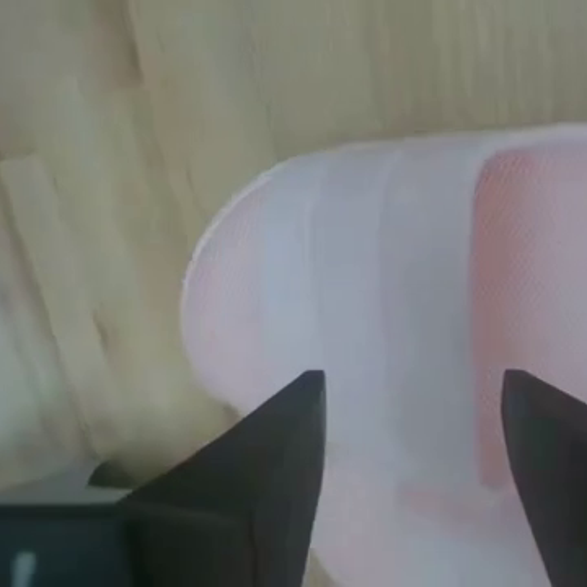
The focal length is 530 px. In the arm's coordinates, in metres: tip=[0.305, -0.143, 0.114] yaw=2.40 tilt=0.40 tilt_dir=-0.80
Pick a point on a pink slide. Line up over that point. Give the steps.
Pink slide: at (569, 310)
Going straight down, the gripper lands at: (515, 250)
Gap right in the picture ≈ 0.026 m
Gap up in the picture ≈ 0.000 m
Picture right, in the arm's axes = (cos(yaw), sin(yaw)) = (cos(2.40), sin(2.40)) = (-0.737, 0.675)
Picture up, in the arm's axes = (-sin(yaw), cos(yaw)) = (-0.675, -0.737)
Move = gap right · picture right + gap up · picture up = 0.026 · (-0.737, 0.675) + 0.000 · (-0.675, -0.737) = (-0.019, 0.018) m
Goal = tip + move = (0.305, -0.143) + (-0.019, 0.018) = (0.286, -0.125) m
Length of the move = √((-0.019)² + 0.018²) = 0.026 m
Lined up before moving (within 0.02 m)? 0.026 ≥ 0.02, so no
